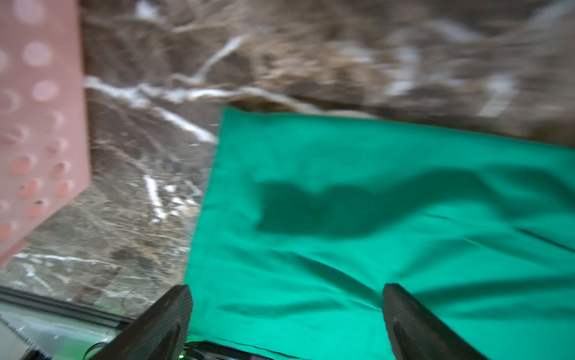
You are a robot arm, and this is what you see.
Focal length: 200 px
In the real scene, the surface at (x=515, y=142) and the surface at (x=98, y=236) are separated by 303 millimetres, point to point.
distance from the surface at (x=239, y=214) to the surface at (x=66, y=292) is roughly 293 millimetres
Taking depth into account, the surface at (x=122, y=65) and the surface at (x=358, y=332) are 303 millimetres apart.
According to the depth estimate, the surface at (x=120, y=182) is 144 millimetres from the camera.
